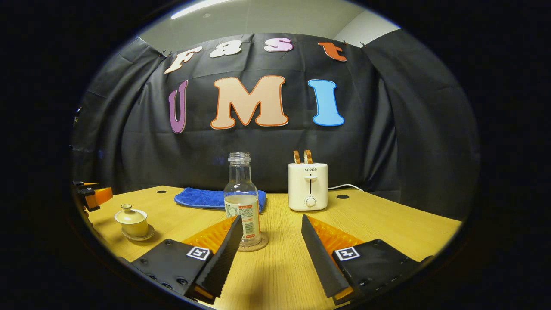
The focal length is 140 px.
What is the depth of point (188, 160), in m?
0.628
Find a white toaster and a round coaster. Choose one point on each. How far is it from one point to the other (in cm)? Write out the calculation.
White toaster: at (308, 185), depth: about 38.0 cm
Round coaster: at (255, 247), depth: about 20.3 cm
Offset in the image plane: about 16.3 cm
Depth offset = 38.0 - 20.3 = 17.7 cm
Straight-line distance = sqrt(offset in the image plane^2 + depth offset^2) = sqrt(16.3^2 + 17.7^2) = 24.1 cm
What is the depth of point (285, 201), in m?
0.511
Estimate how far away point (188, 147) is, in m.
0.624
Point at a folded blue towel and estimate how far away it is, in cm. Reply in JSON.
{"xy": [202, 199], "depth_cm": 42.5}
